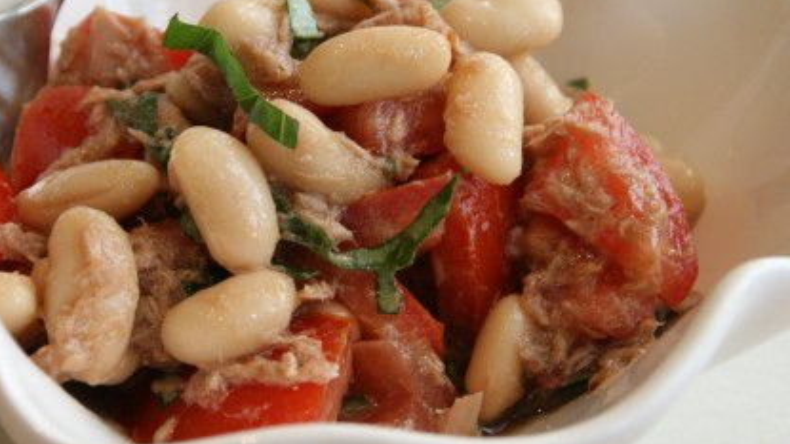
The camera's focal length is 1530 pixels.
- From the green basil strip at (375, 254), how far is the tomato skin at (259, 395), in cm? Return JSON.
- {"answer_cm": 2}
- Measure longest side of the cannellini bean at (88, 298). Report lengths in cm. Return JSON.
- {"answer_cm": 2}
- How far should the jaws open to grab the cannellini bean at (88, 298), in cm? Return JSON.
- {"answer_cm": 1}
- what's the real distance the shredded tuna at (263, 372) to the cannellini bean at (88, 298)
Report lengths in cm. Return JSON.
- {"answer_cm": 2}
